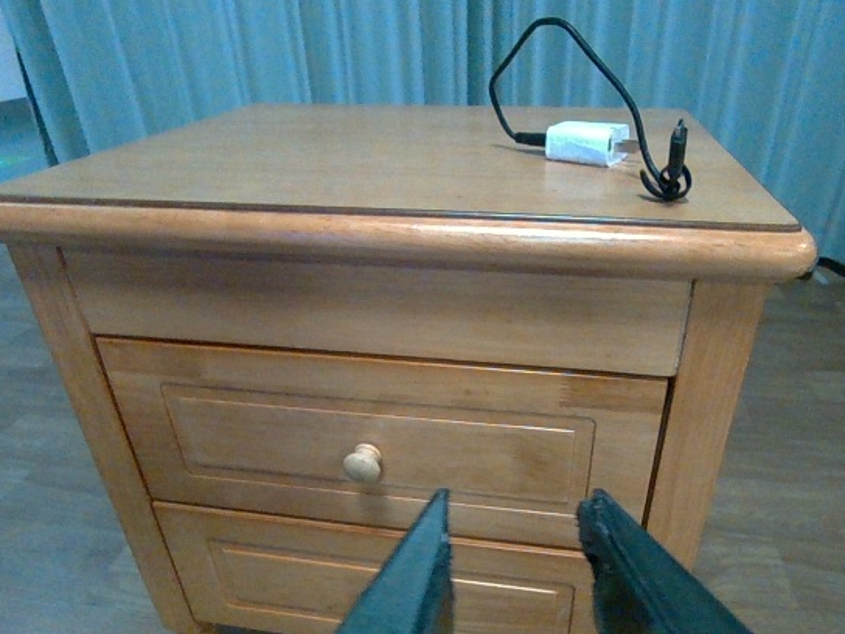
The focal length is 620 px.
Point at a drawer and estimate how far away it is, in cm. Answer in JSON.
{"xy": [379, 445], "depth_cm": 41.2}
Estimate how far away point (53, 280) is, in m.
0.383
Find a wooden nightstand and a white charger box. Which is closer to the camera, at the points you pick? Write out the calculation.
Wooden nightstand: at (704, 389), depth ≈ 34.9 cm
White charger box: at (587, 140), depth ≈ 40.3 cm
Comparison: 34.9 < 40.3
Closer to the camera: wooden nightstand
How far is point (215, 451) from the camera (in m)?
0.440
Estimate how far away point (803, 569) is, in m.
0.735
